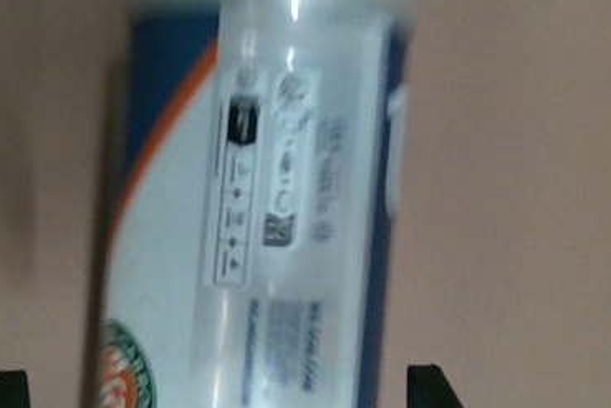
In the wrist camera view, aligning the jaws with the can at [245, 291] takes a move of 0.7 centimetres right and 3.1 centimetres up.
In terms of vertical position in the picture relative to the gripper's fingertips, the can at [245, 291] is further up.
